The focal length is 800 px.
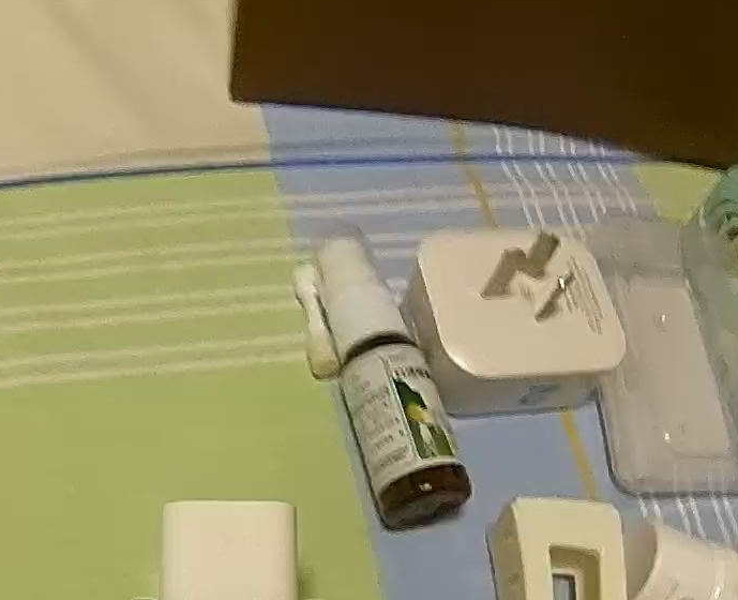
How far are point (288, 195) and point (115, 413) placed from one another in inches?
3.71

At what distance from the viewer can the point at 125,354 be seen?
216 millimetres

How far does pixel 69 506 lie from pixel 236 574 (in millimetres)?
77

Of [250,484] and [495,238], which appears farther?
[495,238]

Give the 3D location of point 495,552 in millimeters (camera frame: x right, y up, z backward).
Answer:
(34, -64, -200)

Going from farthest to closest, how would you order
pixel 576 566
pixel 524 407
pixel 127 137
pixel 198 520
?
pixel 127 137 → pixel 524 407 → pixel 576 566 → pixel 198 520

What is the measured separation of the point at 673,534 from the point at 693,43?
0.172 meters

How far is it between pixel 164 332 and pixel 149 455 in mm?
38

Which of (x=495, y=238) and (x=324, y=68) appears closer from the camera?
(x=495, y=238)

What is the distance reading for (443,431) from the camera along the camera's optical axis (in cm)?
19.9

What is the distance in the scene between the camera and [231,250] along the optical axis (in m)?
0.244

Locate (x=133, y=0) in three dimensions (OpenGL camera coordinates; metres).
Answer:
(-0.090, 0.124, -0.299)

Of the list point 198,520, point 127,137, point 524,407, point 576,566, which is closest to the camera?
point 198,520

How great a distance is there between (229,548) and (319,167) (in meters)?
0.161

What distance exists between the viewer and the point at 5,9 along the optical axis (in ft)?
0.932

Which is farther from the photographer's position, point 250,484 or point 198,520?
point 250,484

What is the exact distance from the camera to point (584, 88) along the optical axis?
0.284m

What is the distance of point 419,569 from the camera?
0.201 metres

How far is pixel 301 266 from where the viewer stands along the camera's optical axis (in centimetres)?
24.2

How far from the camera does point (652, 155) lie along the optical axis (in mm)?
318

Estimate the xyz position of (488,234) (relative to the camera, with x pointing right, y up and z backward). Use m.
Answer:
(0.035, 0.020, -0.233)

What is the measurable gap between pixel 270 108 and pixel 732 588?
21.5 cm

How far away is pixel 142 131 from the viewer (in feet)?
0.861
